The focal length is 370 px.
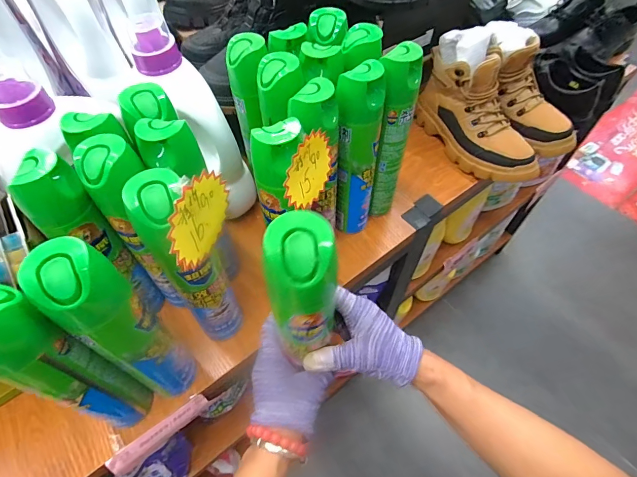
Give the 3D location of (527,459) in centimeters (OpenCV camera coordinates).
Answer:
(18.8, 19.8, 35.5)

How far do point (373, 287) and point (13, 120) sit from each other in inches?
26.89

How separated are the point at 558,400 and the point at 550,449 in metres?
1.225

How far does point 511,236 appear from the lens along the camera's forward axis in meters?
1.546

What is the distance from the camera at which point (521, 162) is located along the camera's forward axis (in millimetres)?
654

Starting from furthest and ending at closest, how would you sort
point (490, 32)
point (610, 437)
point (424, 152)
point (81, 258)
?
point (610, 437)
point (424, 152)
point (490, 32)
point (81, 258)

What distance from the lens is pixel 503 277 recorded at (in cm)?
153.8

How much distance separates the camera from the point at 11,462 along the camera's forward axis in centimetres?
45.4

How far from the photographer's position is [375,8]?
0.580 metres

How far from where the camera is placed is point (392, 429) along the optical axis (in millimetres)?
1229

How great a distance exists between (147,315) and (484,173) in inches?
23.62

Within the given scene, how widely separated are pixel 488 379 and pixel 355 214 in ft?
3.642

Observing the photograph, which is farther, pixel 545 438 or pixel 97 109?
pixel 97 109

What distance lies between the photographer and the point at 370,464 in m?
1.224

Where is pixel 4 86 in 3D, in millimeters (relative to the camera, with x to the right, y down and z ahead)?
(-352, -171, 400)

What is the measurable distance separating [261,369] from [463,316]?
1267 millimetres

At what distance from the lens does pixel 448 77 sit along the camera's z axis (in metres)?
0.669

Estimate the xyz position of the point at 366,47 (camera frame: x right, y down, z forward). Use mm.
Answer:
(60, -241, 456)

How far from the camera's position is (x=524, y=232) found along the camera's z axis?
1.584m

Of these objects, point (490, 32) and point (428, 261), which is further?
point (428, 261)

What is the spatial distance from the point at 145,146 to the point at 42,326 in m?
0.182

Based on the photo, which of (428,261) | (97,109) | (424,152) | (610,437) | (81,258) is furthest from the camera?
(610,437)

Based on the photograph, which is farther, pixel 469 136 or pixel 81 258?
pixel 469 136
